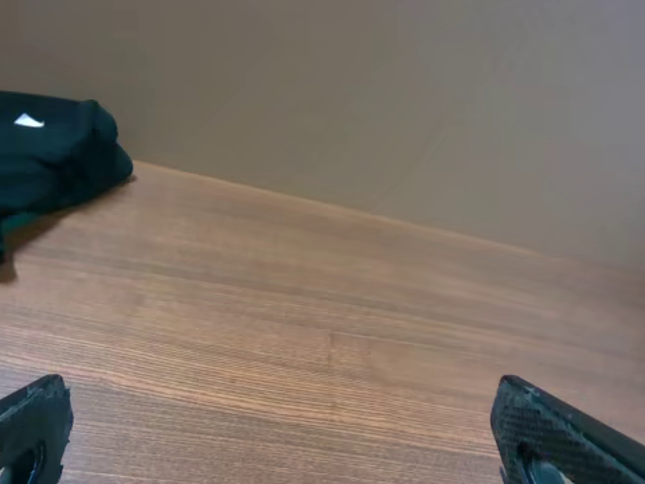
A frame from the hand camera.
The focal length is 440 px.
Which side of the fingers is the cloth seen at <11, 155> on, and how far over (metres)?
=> 0.270 metres to the left
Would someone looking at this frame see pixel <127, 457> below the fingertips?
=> yes
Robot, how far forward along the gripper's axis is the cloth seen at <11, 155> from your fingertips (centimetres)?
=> 34.7 centimetres
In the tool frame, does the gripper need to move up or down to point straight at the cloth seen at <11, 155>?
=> down
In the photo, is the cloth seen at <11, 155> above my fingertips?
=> yes
